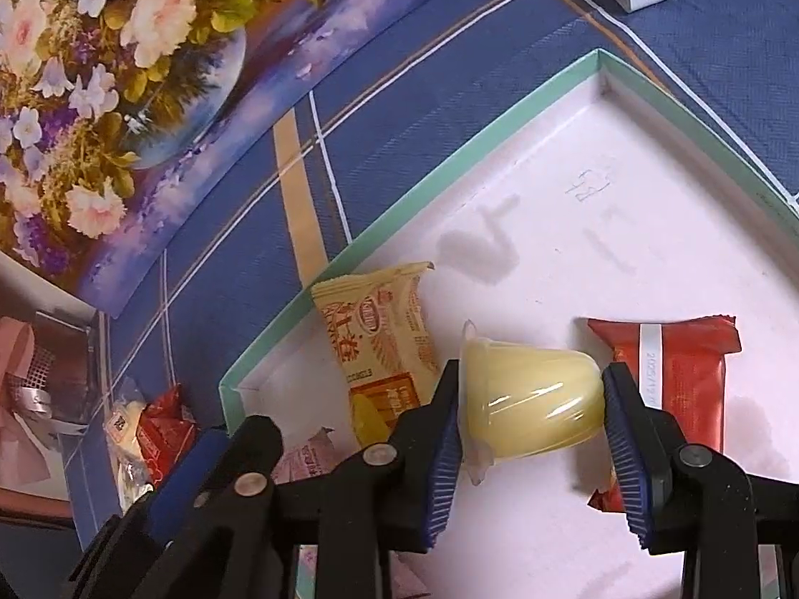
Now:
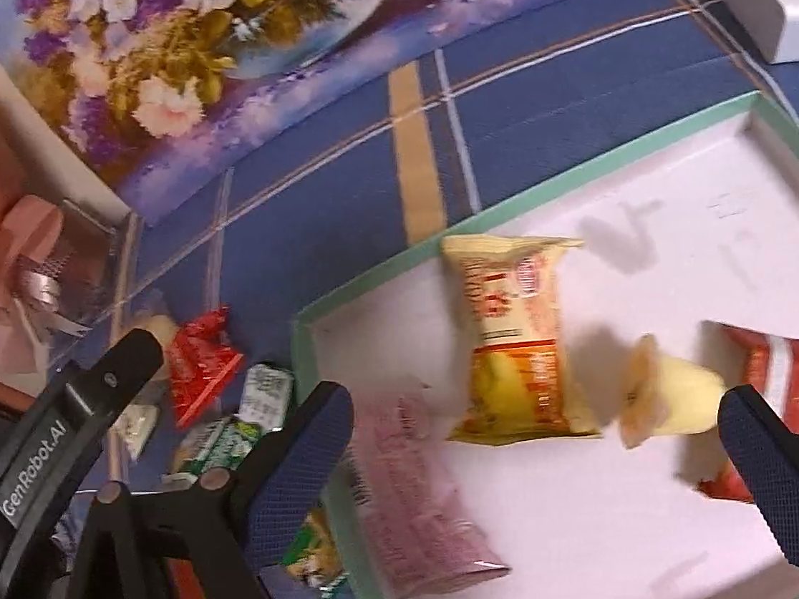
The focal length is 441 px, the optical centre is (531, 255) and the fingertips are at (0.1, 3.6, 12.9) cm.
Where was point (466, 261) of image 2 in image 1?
[324, 308]
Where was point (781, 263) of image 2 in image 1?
[659, 234]
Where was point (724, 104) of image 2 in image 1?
[562, 74]
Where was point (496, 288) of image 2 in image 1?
[346, 332]
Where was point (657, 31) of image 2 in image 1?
[508, 12]
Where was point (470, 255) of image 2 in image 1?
[329, 302]
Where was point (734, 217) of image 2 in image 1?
[599, 194]
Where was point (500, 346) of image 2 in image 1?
[358, 388]
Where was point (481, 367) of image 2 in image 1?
[353, 409]
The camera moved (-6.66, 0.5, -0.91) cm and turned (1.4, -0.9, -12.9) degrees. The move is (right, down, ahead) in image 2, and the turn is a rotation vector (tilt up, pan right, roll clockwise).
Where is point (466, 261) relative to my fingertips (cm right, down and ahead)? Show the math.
Same point in image 1: (324, 308)
Lens distortion: too large to triangulate
Estimated depth ≈ 19.9 cm
Right of the camera = (x − centre x) × depth ÷ focal length = (466 − 531) × 19.9 ÷ 441 = -2.9 cm
Down from the camera = (y − centre y) × depth ÷ focal length = (261 − 255) × 19.9 ÷ 441 = 0.3 cm
Offset = (right, down, depth) − fingertips = (-2.9, 0.3, 19.9) − (0.1, 3.6, 12.9) = (-3.0, -3.3, 7.0) cm
Between the fingers? no
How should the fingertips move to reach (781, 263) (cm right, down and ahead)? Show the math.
Same point in image 1: (659, 234)
Lens distortion: too large to triangulate
Estimated depth ≈ 19.7 cm
Right of the camera ≈ 12.6 cm
Down from the camera ≈ 0.4 cm
Offset = (right, down, depth) − fingertips = (12.6, 0.4, 19.7) − (0.1, 3.6, 12.9) = (12.5, -3.2, 6.8) cm
Between the fingers? no
